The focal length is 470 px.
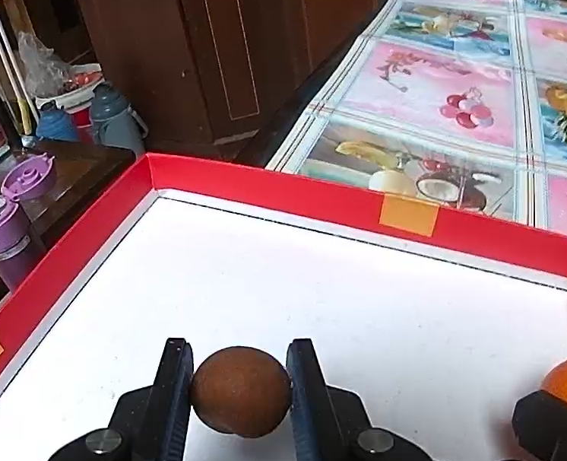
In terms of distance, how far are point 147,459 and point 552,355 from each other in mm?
163

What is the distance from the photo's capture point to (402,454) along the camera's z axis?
0.249 ft

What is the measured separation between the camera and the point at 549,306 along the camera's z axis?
18.2 cm

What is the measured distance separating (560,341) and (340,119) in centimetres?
19.5

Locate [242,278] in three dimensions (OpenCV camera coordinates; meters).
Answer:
(-0.018, 0.021, 0.206)

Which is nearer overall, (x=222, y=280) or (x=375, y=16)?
(x=222, y=280)

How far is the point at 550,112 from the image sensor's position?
0.309 meters

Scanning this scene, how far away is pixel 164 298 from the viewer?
0.199 meters

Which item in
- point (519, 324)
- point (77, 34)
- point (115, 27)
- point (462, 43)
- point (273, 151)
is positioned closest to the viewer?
point (519, 324)

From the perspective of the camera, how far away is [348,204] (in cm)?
21.0

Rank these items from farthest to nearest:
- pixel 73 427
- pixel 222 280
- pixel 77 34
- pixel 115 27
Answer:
pixel 77 34, pixel 115 27, pixel 222 280, pixel 73 427

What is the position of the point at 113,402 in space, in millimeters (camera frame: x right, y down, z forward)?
(-64, 66, 162)

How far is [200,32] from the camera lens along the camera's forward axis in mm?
1335

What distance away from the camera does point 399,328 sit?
7.15 inches

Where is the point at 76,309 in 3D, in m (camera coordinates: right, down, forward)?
(-0.093, 0.036, 0.196)

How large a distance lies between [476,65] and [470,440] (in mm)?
328

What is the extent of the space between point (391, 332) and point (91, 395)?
12.1 cm

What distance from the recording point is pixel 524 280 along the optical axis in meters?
0.193

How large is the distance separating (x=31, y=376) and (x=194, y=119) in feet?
4.786

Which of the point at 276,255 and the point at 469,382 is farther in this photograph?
the point at 276,255

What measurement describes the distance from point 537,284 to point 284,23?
4.438 ft

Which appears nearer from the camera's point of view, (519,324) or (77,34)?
(519,324)

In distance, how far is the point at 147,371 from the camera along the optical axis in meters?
0.173
